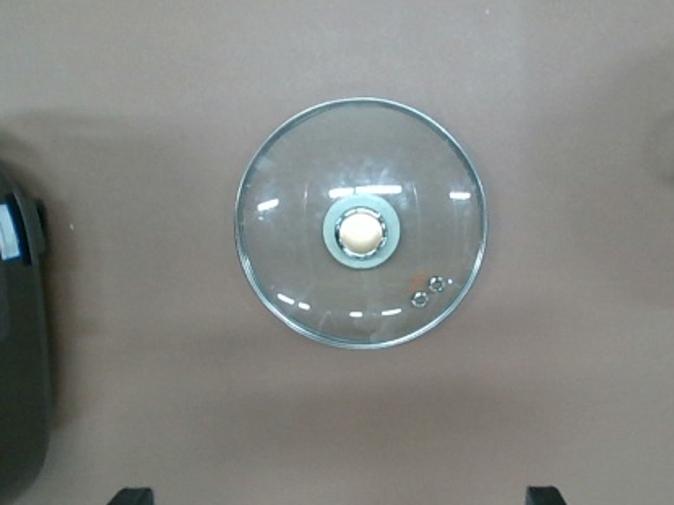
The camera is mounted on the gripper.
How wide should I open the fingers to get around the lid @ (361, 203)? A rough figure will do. Around 24 cm
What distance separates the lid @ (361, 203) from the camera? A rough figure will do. Around 57 cm
